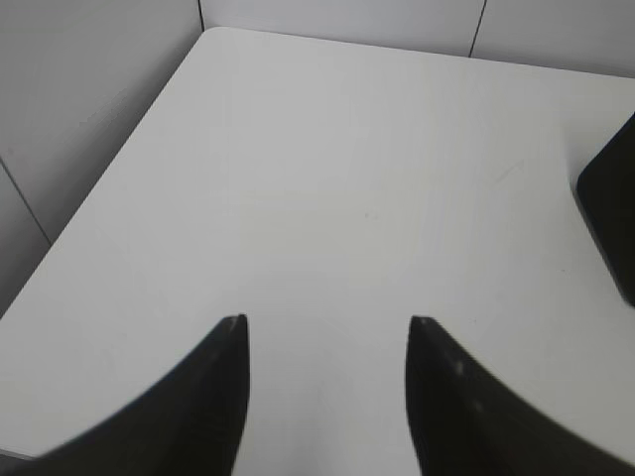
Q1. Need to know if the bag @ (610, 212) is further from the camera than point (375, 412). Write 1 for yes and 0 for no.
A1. 1

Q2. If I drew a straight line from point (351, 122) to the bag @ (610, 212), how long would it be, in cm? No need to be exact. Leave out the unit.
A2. 26

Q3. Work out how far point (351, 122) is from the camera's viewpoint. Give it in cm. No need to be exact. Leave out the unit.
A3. 54

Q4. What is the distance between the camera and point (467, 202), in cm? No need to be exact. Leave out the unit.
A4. 46

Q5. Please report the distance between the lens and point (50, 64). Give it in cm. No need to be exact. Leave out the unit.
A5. 43

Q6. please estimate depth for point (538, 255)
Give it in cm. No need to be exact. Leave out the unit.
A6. 42

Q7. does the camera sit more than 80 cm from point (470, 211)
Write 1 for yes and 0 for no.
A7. 0

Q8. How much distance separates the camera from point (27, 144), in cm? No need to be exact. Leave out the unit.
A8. 42

